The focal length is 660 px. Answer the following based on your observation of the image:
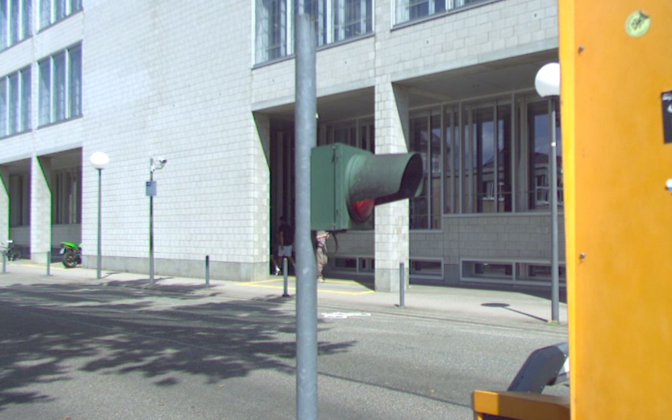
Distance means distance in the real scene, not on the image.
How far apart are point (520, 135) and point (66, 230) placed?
26.4m

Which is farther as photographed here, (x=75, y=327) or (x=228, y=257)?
(x=228, y=257)

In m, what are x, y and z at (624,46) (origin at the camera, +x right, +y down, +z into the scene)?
(0.57, -0.31, 1.24)

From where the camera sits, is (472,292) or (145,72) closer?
(472,292)

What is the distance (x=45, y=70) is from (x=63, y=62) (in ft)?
10.5

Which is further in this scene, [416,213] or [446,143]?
[416,213]

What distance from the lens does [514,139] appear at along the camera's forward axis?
62.3 ft

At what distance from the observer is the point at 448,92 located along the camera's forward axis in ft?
53.5

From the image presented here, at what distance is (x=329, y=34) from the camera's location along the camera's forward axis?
2393 millimetres

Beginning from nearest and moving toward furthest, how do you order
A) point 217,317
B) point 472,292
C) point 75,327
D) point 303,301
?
point 75,327 < point 217,317 < point 303,301 < point 472,292

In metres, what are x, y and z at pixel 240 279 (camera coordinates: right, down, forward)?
(-2.66, 1.93, 19.11)

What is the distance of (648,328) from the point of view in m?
9.02

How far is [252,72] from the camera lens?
1902 cm

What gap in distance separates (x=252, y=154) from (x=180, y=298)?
17.8 ft

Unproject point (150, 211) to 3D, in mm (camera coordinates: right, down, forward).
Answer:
(-6220, 68, 23207)

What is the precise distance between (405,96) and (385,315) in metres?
6.03

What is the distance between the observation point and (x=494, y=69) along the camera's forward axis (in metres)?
14.0

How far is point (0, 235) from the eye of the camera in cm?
3506

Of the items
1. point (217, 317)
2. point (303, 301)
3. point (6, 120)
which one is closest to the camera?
point (217, 317)

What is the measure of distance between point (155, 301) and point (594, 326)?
8.79 metres

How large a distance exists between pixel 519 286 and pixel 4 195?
1142 inches

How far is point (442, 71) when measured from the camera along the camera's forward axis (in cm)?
1422

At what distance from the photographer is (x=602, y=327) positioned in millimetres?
9215
